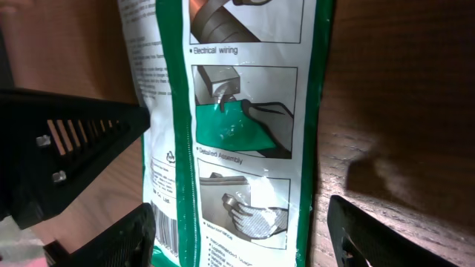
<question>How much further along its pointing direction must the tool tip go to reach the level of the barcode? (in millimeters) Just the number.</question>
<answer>50</answer>
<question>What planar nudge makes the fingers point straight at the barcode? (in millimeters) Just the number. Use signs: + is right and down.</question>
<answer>[-47, 71]</answer>
